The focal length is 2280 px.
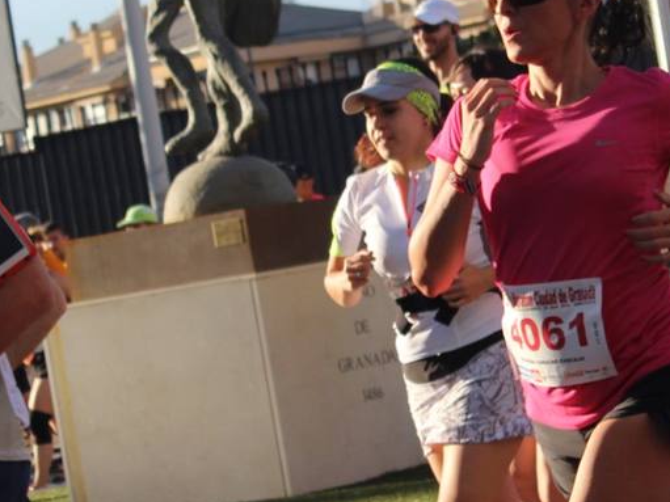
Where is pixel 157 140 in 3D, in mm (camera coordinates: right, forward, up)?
(-1819, 23678, 1136)

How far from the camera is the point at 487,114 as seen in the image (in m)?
4.55

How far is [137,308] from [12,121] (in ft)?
44.8

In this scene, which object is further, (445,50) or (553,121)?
(445,50)

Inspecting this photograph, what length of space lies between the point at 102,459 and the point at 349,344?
1.64m

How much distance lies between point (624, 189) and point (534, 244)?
22 centimetres

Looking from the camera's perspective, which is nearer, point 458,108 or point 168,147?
point 458,108

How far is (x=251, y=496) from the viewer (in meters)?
13.3

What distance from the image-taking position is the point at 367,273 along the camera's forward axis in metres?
7.50

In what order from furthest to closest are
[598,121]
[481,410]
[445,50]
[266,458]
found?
[266,458]
[445,50]
[481,410]
[598,121]

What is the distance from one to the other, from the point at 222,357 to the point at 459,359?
670cm

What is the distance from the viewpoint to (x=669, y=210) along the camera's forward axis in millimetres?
4478

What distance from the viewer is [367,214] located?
7.52m

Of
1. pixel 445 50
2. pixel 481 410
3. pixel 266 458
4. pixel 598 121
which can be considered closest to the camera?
pixel 598 121

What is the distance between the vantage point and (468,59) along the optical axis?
6657mm

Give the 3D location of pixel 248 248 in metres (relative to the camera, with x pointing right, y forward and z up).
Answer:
(-0.50, 13.21, 0.02)

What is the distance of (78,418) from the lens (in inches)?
545

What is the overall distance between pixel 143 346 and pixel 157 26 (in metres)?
2.13

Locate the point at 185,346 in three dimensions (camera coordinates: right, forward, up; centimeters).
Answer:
(-87, 1344, -56)

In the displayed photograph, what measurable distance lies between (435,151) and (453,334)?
1.90 meters

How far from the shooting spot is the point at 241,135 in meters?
14.5

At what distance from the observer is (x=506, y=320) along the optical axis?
4.69 metres

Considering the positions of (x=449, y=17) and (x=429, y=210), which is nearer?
(x=429, y=210)
